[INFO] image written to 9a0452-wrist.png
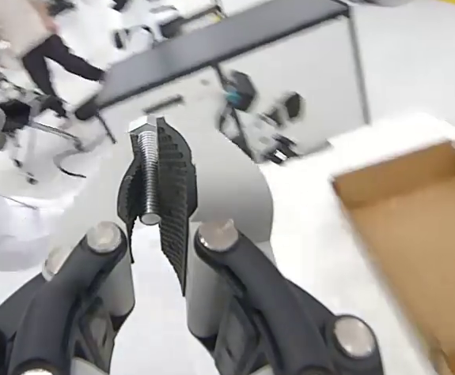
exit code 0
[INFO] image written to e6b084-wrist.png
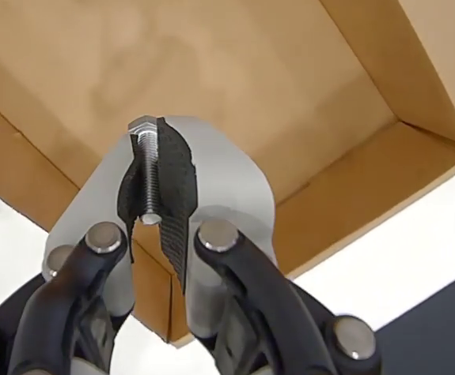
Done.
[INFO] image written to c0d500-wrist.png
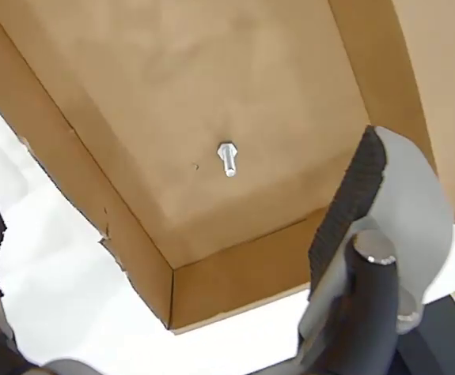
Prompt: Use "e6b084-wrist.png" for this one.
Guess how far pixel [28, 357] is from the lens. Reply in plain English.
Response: In camera coordinates, pixel [28, 357] has a depth of 6.2 centimetres.

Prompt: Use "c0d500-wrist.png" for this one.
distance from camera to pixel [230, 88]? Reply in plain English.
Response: From where the picture was taken, pixel [230, 88] is about 27.0 centimetres away.

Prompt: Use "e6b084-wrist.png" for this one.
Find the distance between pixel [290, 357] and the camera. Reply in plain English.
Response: In camera coordinates, pixel [290, 357] has a depth of 6.8 centimetres.

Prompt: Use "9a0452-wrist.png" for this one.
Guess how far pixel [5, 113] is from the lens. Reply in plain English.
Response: Looking through the camera, pixel [5, 113] is about 247.0 centimetres away.

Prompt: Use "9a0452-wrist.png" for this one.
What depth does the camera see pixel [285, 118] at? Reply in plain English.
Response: Along the camera's viewing axis, pixel [285, 118] is 65.2 centimetres out.

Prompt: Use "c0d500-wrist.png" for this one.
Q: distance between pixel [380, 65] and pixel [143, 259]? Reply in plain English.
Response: The real-world distance between pixel [380, 65] and pixel [143, 259] is approximately 22.0 centimetres.

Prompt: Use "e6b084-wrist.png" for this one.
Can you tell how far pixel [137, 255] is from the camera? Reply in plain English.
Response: The estimated depth of pixel [137, 255] from the camera is 27.7 centimetres.

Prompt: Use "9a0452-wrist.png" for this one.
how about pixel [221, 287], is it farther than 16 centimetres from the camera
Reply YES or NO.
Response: NO

